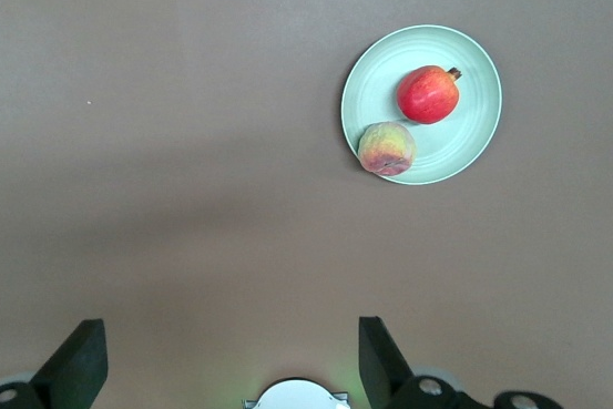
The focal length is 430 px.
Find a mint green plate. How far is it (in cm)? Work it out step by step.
Position in the image: (449, 144)
Edge pixels: (363, 53), (480, 152)
Span in pixels = √((480 - 363)² + (152 - 53)²) = 153 px
Actual span ≈ 22.1 cm
Distance = focal length × actual span / span in pixels = 430 × 22.1 / 153 = 62.1 cm
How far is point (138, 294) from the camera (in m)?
0.71
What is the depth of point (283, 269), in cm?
69.3
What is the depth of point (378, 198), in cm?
65.8
